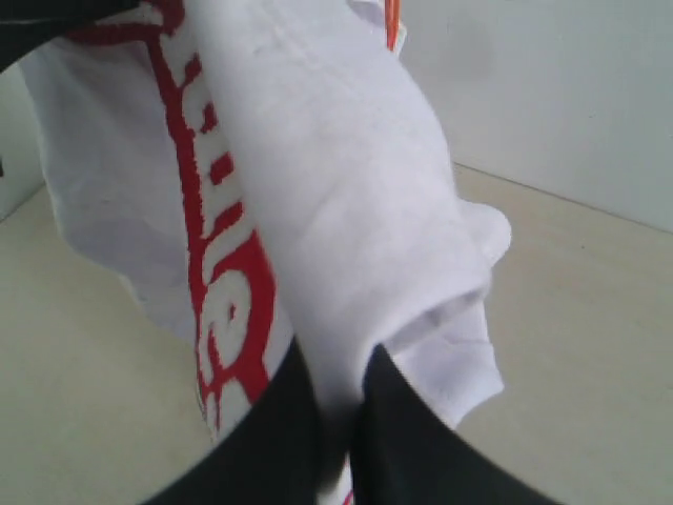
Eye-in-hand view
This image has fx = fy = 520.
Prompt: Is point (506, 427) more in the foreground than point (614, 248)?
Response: yes

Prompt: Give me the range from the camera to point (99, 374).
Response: 540 millimeters

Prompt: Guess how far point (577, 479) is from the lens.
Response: 402 millimeters

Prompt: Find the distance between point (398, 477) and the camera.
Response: 65 millimeters

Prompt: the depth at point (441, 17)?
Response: 472 millimeters

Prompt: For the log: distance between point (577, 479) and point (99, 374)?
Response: 453 millimeters

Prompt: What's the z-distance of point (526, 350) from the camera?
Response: 472 millimeters

